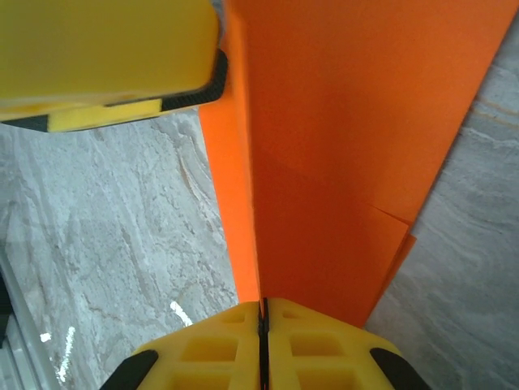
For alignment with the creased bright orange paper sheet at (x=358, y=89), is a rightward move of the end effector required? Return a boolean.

true

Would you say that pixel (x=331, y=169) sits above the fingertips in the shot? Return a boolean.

True.

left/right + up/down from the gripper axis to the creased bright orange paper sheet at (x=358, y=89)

Move the gripper 2.7 centimetres right and 6.1 centimetres up.

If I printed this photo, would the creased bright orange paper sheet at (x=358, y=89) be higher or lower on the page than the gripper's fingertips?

The creased bright orange paper sheet at (x=358, y=89) is higher in the photo.

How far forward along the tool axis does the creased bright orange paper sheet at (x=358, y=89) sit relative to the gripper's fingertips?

Something like 2.5 centimetres.

